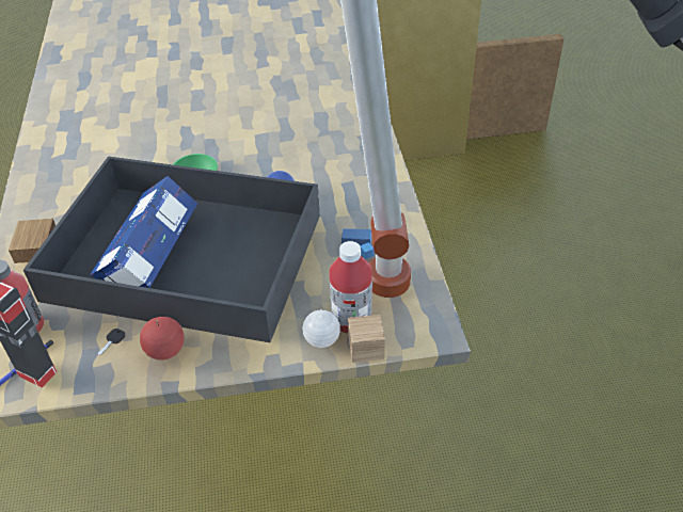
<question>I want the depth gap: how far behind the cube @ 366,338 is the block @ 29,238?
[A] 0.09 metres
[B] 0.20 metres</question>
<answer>B</answer>
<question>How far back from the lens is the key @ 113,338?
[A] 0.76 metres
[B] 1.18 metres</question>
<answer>B</answer>
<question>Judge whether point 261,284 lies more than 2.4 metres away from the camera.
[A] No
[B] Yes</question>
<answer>A</answer>
